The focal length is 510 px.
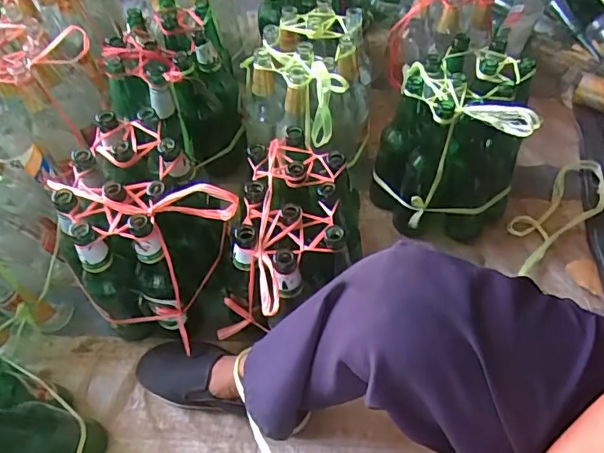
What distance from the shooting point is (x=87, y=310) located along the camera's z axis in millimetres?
823

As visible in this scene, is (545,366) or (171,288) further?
(171,288)

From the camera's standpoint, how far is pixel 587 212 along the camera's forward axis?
37.92 inches

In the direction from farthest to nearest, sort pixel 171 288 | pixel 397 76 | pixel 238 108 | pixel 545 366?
pixel 397 76 → pixel 238 108 → pixel 171 288 → pixel 545 366

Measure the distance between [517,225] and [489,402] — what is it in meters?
0.69

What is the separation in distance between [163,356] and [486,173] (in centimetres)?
60.3

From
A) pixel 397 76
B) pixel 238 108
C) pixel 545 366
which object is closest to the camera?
pixel 545 366

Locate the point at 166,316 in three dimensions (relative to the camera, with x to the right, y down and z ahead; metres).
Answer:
(-0.197, 0.130, 0.733)

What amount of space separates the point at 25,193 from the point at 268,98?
1.340 feet

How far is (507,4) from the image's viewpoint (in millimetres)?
1260

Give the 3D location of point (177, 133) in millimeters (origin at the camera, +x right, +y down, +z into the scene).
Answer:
(-205, -153, 832)

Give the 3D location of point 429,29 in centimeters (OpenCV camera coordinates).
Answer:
(26.8, -41.5, 106.4)

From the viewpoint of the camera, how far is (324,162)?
690 mm

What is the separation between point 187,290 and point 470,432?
0.54 m

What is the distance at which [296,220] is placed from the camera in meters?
0.63

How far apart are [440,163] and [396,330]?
526 millimetres

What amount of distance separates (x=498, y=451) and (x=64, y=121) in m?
0.80

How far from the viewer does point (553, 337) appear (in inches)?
12.96

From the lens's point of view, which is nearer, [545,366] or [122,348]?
[545,366]

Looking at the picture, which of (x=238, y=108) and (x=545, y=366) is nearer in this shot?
(x=545, y=366)

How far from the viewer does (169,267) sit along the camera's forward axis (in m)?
0.67

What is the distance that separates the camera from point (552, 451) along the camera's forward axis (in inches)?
12.81

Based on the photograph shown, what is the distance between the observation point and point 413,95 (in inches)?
31.16
